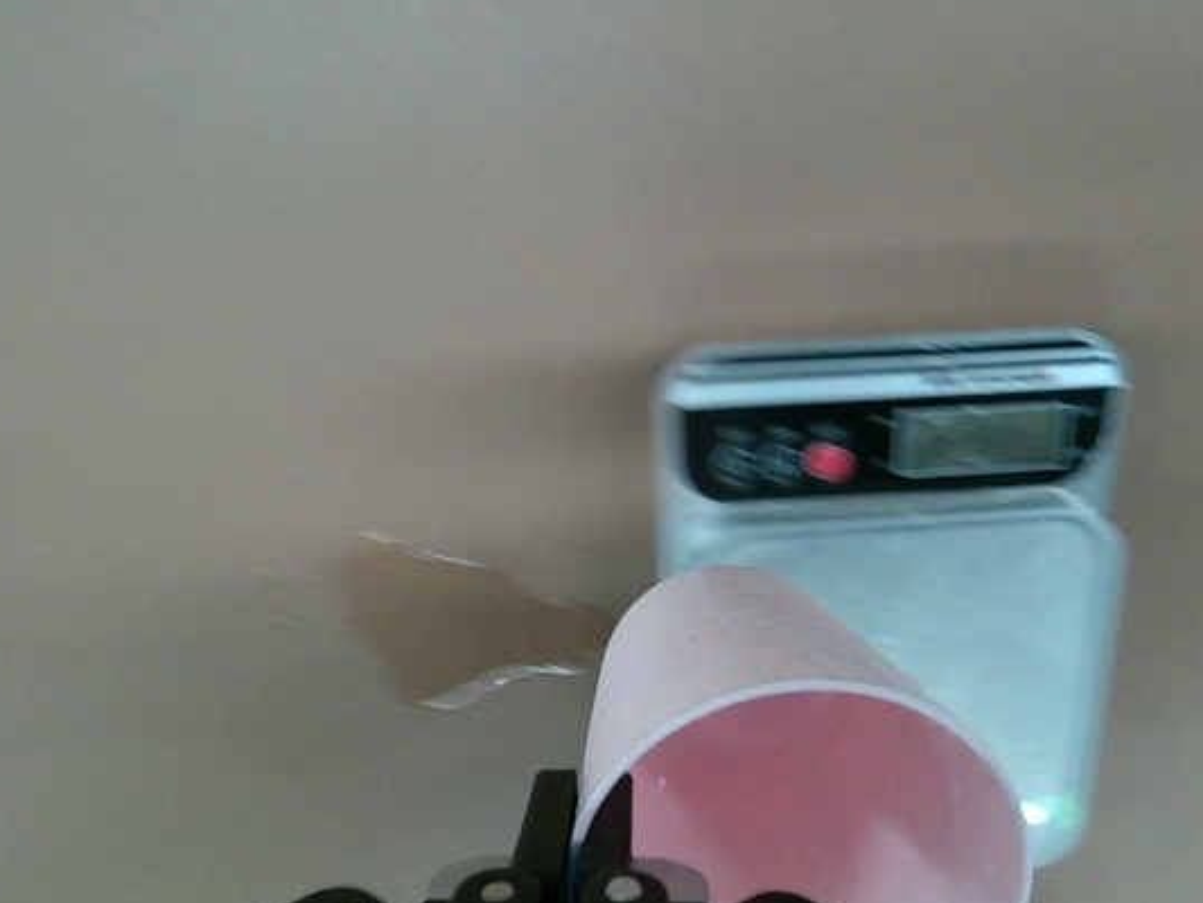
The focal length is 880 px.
(1) Turned upside down by a half turn, would the image show the pink cup in its left half?
Solution: yes
(2) A curtain is lowered over the photo from its top edge. Which of the pink cup or the wet stain gets covered first?
Solution: the wet stain
(3) If you stood in front of the camera looking at it, would the pink cup be on your left?
Solution: yes
(4) Sweeping your gaze down the frame from its upper edge, which would you notice first, the wet stain or the pink cup?
Solution: the wet stain
(5) Flicking between left and right images of a stereo camera here, which would appear to jump more: the pink cup or the wet stain?
Solution: the pink cup
